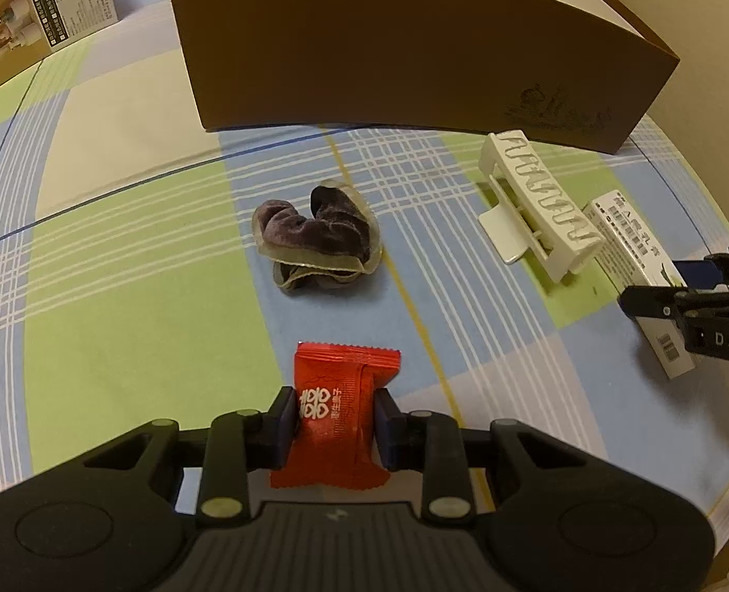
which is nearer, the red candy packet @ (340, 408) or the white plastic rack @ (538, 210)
The nearer one is the red candy packet.
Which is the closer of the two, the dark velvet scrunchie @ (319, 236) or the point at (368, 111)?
The dark velvet scrunchie @ (319, 236) is in front.
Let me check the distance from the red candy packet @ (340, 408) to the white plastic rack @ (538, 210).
Just about 13.5cm.
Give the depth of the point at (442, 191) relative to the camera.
About 23.4cm from the camera.
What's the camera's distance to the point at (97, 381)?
Its depth is about 16.1cm.
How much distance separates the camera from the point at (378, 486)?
It's about 14.2cm away.
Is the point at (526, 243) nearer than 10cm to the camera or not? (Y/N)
N.
